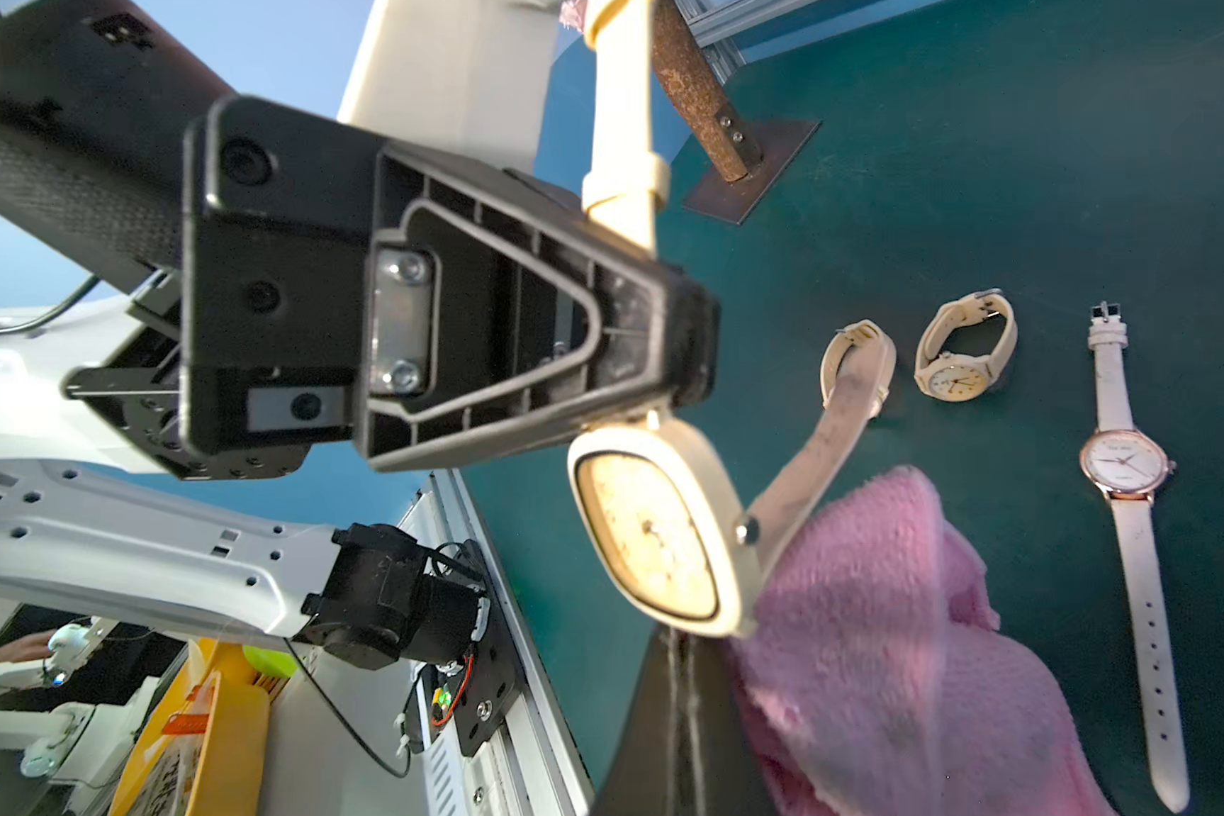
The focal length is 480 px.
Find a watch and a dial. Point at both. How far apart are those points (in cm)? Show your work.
Watch: at (952, 375), depth ~ 27.6 cm
Dial: at (1123, 458), depth ~ 22.2 cm
Difference in the image plane ~ 6.0 cm
Depth difference = 27.6 - 22.2 = 5.4 cm
Total distance = sqrt(difference in the image plane**2 + depth difference**2) = sqrt(6.0**2 + 5.4**2) = 8.1 cm
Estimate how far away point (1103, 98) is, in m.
0.335
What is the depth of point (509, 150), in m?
0.121
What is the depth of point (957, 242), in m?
0.349
